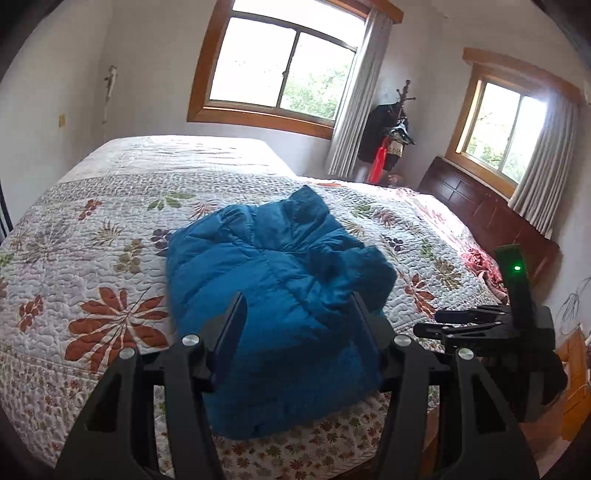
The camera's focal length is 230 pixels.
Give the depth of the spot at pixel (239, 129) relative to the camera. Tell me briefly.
1.85 m.
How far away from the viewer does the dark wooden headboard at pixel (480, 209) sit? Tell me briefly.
Roughly 1.73 m.
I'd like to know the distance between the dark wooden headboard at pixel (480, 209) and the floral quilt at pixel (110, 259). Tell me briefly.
About 2.64 m.
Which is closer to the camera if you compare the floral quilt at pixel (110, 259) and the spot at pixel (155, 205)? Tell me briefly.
The floral quilt at pixel (110, 259) is nearer the lens.
